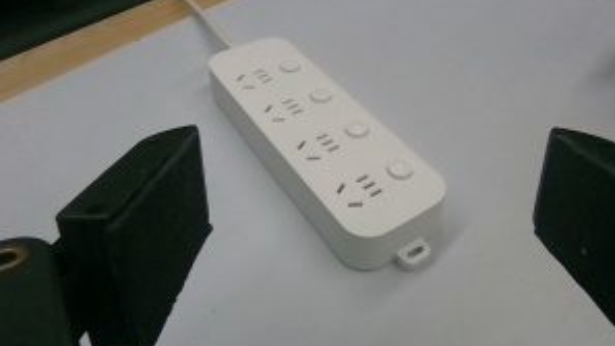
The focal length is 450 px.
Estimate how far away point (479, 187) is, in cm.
29.4
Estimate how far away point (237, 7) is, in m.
0.459
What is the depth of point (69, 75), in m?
0.376
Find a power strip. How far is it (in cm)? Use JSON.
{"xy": [365, 189], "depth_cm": 25.0}
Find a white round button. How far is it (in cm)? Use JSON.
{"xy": [357, 127], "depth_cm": 28.3}
